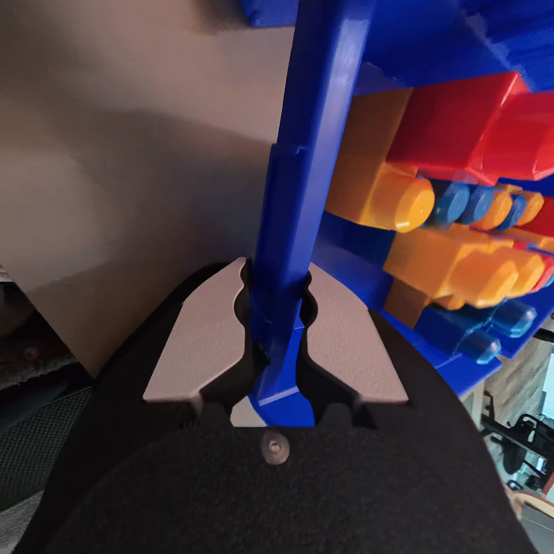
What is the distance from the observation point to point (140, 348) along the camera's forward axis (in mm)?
75

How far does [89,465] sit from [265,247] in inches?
3.59

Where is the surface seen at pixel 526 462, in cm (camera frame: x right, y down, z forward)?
(265.7, 198.0, 254.9)

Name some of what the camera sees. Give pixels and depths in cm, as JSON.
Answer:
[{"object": "bench", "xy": [113, 149], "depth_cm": 17.7}]

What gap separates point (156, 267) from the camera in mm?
208

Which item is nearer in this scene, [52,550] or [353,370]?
[52,550]

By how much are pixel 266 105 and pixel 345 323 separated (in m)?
0.225

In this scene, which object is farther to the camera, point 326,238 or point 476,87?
point 326,238

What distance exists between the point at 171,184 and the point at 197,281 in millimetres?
84

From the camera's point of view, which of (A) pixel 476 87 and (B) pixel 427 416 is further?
(A) pixel 476 87

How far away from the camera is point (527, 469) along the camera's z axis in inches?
102.74

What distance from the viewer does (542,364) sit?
3.924 metres

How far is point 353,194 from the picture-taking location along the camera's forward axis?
0.131 meters

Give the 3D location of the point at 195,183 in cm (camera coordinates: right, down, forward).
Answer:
(-7.1, -8.1, 20.9)

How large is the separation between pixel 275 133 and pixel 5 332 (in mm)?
267

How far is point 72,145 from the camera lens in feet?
0.546

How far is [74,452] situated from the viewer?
0.168ft

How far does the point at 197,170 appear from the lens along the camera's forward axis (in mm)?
208
